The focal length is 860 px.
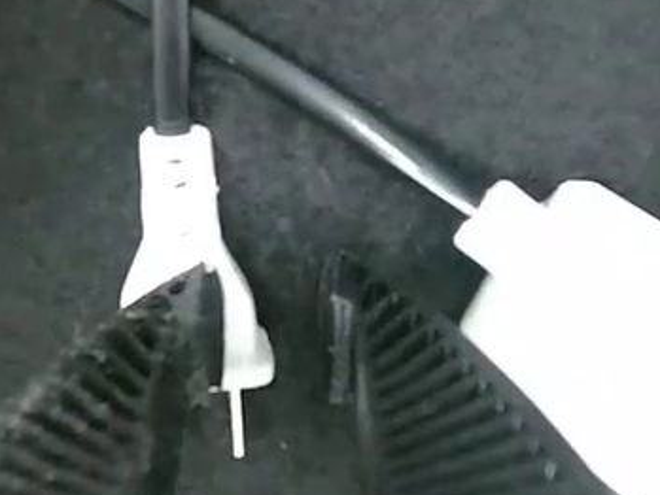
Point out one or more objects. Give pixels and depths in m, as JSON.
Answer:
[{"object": "loose two-prong plug", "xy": [184, 244], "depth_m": 0.120}]

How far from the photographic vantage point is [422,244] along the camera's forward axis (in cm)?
12.1

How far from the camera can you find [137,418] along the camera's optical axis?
9.9cm

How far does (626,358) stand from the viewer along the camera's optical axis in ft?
0.37

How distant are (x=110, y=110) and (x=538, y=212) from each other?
0.06m

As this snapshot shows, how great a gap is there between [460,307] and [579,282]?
19mm

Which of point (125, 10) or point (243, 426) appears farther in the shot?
point (243, 426)

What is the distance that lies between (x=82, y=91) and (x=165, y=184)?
0.02 metres

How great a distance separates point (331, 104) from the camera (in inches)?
4.30

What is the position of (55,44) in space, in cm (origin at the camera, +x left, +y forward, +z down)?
(3.5, 10.6, -2.6)

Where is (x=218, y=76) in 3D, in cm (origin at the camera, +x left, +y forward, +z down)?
(1.4, 10.8, -2.2)

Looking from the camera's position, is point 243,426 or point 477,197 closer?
point 477,197

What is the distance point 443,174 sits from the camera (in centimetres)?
11.4

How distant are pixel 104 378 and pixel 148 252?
0.02 meters

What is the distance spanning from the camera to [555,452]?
0.314 ft

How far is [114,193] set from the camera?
116mm

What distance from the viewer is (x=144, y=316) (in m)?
0.12
